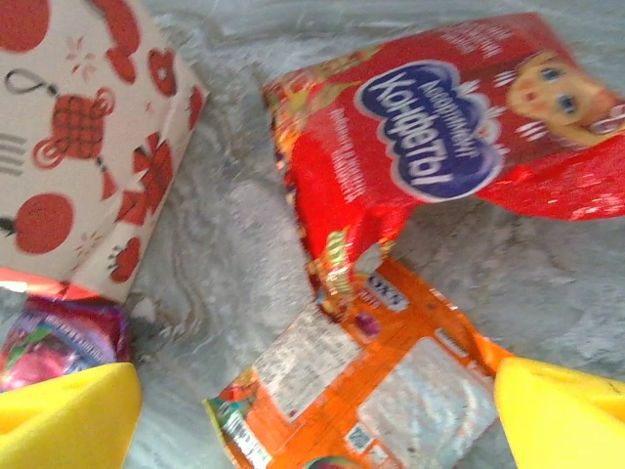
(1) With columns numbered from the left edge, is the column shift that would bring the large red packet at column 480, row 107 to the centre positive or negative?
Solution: Negative.
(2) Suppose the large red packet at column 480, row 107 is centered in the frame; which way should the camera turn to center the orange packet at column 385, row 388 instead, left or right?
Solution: Left.
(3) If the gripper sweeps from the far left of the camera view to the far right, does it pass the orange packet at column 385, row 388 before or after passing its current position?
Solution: After.
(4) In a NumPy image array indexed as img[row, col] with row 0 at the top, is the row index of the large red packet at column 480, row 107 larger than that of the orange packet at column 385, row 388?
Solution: No.
